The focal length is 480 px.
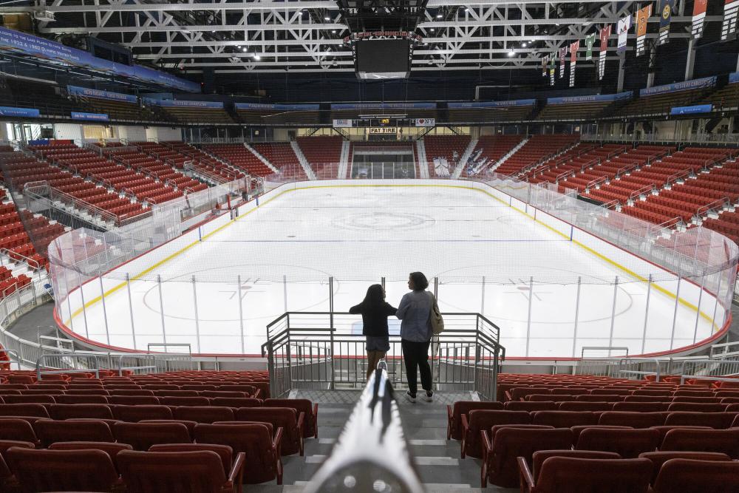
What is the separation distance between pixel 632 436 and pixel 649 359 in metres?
5.85

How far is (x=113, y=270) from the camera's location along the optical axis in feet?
40.3

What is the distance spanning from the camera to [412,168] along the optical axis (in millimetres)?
33219

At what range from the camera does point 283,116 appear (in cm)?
4541

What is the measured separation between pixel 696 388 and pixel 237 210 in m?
21.0

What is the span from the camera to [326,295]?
1208cm

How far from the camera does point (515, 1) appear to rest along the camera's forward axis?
1880 cm

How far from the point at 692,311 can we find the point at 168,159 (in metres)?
29.7

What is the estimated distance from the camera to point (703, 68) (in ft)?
93.5

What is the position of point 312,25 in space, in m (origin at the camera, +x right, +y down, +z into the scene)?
(-2.52, -9.86, 21.52)

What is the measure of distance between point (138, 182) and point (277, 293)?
15748mm

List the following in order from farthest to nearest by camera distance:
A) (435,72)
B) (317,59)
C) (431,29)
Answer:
(435,72) → (317,59) → (431,29)

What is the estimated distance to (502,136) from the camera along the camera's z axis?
43844 mm

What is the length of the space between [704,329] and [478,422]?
8302mm

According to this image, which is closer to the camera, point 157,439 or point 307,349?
point 157,439

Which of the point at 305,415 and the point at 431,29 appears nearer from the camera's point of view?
the point at 305,415

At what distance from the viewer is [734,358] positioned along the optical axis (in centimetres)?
834

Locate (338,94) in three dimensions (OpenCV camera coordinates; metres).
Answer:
(-2.91, -14.09, 44.62)

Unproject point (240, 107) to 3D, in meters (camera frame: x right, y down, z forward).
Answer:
(-10.73, -11.57, 40.12)

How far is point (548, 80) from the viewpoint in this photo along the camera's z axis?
41.6 metres

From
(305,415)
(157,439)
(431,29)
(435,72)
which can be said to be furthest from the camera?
(435,72)

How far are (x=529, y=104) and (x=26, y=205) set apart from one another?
120 ft
